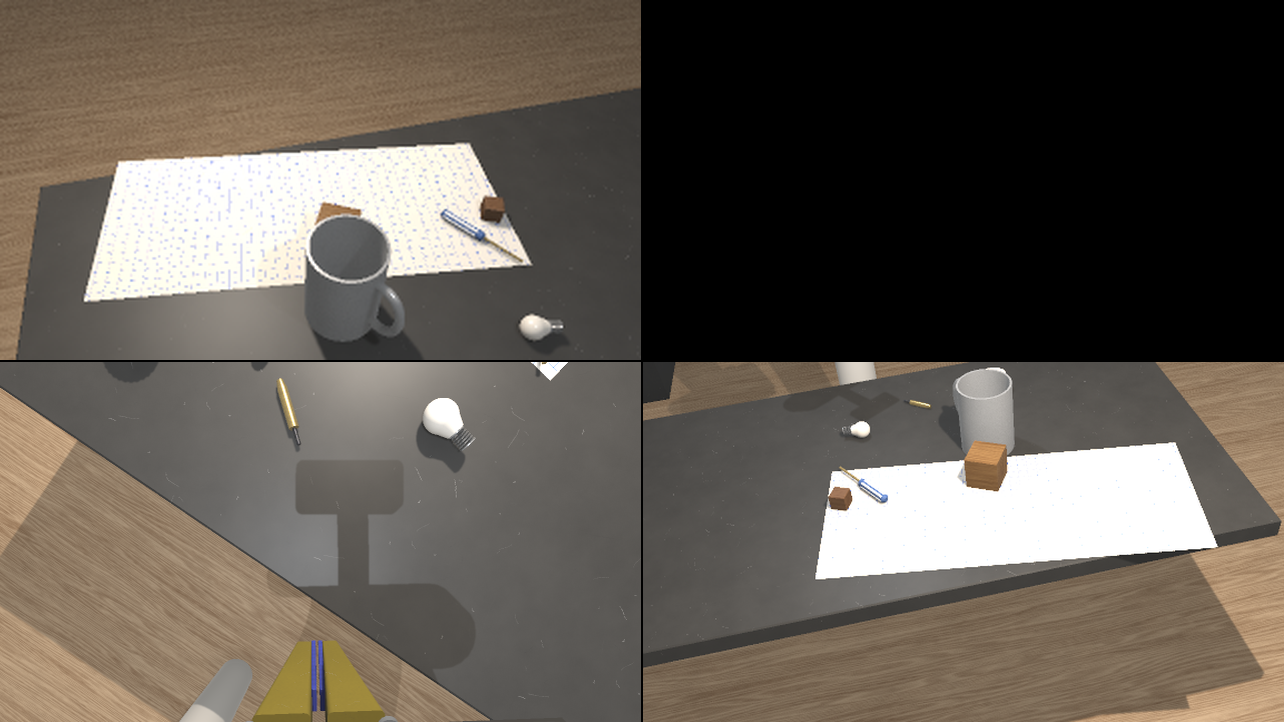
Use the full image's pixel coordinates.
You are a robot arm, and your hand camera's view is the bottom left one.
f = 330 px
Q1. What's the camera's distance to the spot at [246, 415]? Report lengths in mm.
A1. I'd estimate 262 mm.

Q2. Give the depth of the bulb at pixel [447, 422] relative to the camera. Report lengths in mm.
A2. 238 mm.

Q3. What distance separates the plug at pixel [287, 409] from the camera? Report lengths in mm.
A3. Approximately 254 mm.

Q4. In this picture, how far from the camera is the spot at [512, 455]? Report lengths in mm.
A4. 262 mm or so.

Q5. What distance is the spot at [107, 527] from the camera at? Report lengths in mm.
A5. The camera is 890 mm from the spot at [107, 527].

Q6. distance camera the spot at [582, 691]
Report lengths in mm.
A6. Looks like 264 mm.

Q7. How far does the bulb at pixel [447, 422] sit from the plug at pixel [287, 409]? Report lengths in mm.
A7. Around 120 mm.

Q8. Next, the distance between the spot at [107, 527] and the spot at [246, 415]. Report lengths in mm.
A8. Straight line: 819 mm.

